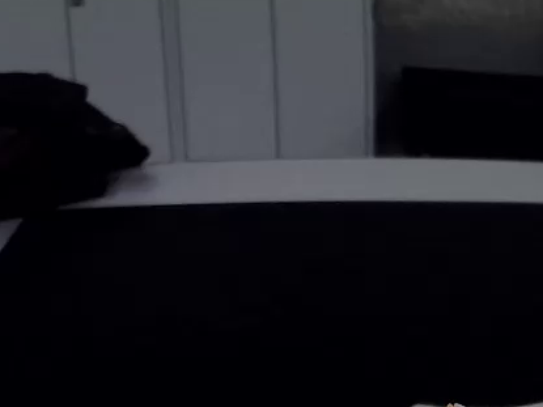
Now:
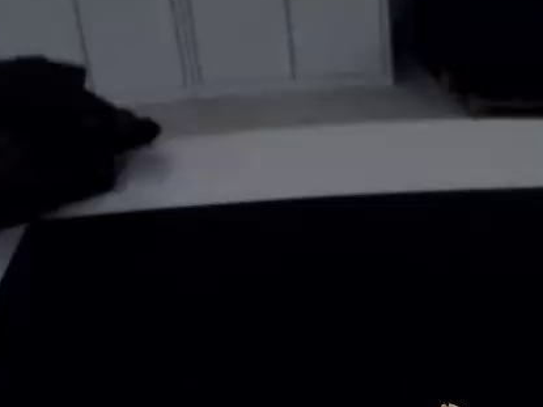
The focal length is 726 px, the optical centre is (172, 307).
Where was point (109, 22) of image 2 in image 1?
[103, 92]
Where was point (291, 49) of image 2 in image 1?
[277, 129]
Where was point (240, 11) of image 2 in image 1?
[230, 88]
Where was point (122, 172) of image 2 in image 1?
[112, 184]
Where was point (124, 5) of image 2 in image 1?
[119, 76]
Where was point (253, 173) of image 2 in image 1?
[231, 188]
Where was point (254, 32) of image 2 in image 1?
[242, 110]
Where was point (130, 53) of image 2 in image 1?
hidden
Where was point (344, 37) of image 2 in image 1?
[329, 119]
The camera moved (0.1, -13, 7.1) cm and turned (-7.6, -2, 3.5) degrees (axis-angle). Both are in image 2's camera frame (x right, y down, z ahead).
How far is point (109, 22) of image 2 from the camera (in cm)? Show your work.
In image 1: (103, 92)
Lens distortion: too large to triangulate
Depth ≈ 326.4 cm
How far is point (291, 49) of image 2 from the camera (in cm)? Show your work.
In image 1: (277, 129)
Lens distortion: too large to triangulate
Depth ≈ 328.4 cm
